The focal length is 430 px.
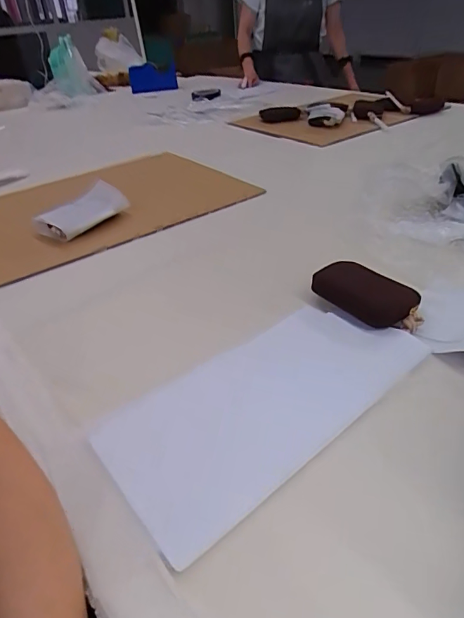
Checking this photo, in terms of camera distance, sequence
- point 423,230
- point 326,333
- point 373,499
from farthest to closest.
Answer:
1. point 423,230
2. point 326,333
3. point 373,499

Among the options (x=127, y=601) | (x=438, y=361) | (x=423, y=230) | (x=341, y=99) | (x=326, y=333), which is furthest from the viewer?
(x=341, y=99)

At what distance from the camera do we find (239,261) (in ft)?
2.352

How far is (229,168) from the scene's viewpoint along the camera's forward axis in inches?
44.04

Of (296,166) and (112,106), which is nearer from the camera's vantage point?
(296,166)

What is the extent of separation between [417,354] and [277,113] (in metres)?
0.955

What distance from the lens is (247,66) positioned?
166.2 cm

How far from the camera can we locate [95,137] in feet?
4.565

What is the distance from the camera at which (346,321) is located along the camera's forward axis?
1.594 feet

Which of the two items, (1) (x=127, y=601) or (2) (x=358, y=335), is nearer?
(1) (x=127, y=601)

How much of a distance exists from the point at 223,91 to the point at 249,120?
14.79 inches

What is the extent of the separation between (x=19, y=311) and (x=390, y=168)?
66.7cm

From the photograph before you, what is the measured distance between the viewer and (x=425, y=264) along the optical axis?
22.55 inches

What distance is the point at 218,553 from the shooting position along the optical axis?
11.51 inches

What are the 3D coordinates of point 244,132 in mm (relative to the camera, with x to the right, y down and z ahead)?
(32, -462, 1126)

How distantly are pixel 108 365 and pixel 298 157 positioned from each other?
782 millimetres

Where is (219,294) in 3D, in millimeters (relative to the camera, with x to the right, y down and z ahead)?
(-20, -23, 687)

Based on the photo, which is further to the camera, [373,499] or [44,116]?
[44,116]

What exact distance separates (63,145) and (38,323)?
1.040m

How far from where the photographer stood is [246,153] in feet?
3.591

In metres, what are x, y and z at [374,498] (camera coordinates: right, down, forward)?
(0.105, 0.140, 0.317)

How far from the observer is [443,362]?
16.86 inches

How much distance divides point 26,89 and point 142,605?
177.0cm
